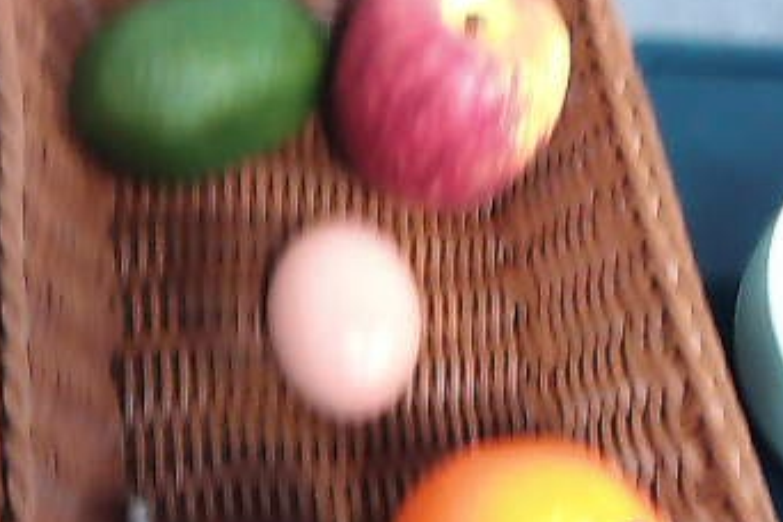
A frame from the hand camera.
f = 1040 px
Query: If the camera panned left, would the basket seen at (122, 376)'s distance from the centre of the view grow?
A. yes
B. no
Result: B
Query: Would a coin placed midway between the green avocado-like fruit seen at (198, 78) and the apple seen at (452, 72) be on the right of the apple in the photo?
A. yes
B. no
Result: B
Query: Could the gripper sweep through the whole right half of the photo and hit the part of the basket seen at (122, 376)?
A. no
B. yes
Result: A
Query: Reading the picture downward from its upper edge, which comes last, the egg seen at (346, 323) or the apple?
A. the apple
B. the egg
Result: B
Query: Which of the apple or the green avocado-like fruit seen at (198, 78) would a right-to-left scan of the image pass over second?
A. the green avocado-like fruit
B. the apple
Result: A
